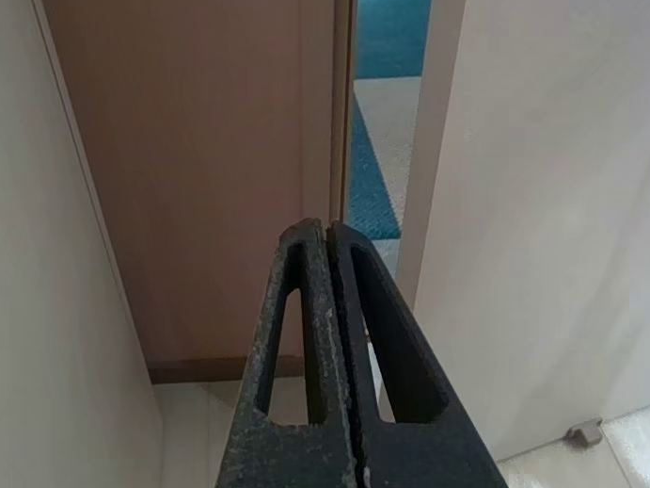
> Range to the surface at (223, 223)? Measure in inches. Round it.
I'd say 34 inches.
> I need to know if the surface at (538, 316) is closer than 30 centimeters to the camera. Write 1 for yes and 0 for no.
0
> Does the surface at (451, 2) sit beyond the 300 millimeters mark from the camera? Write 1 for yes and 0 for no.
1
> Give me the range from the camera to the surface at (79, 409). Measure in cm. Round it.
The camera is 55 centimeters from the surface at (79, 409).
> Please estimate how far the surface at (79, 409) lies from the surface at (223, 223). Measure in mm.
I'd say 370 millimeters.
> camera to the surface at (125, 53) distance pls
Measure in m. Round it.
Depth: 0.68 meters.
